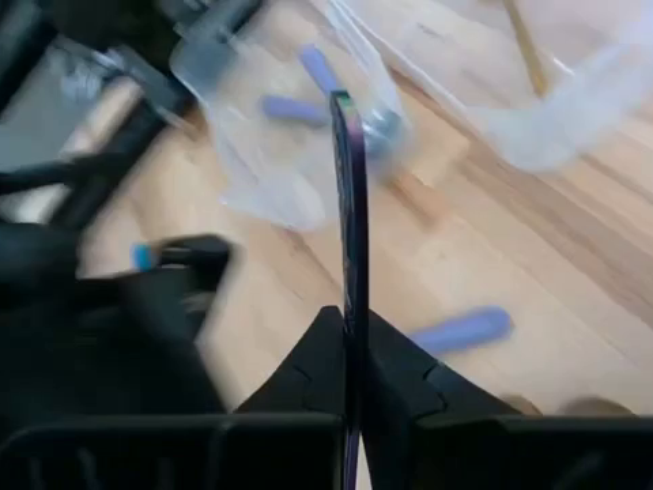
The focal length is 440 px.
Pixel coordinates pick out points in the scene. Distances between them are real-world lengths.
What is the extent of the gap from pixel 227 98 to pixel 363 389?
44.3 centimetres

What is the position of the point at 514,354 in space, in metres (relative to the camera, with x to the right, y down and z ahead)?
(0.106, 0.062, 0.251)

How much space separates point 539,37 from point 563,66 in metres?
0.031

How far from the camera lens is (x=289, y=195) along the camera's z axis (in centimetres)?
37.9

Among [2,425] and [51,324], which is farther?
[51,324]

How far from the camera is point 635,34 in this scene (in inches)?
10.66

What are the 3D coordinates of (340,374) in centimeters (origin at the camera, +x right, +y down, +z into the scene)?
(0.2, 2.1, 7.0)

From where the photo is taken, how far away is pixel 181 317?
5.90 inches

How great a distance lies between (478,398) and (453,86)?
0.306 m

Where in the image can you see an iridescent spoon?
(351, 204)

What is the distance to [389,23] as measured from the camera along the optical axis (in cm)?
38.0

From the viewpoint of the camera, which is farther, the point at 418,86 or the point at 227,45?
the point at 227,45

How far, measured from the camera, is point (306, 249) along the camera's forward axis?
1.152 feet

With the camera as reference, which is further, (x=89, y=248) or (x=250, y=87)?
(x=89, y=248)

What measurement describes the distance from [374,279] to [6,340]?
9.20 inches

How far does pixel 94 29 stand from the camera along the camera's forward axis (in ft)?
1.335

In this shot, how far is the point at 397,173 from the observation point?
32.9 centimetres

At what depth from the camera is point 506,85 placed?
0.305 meters
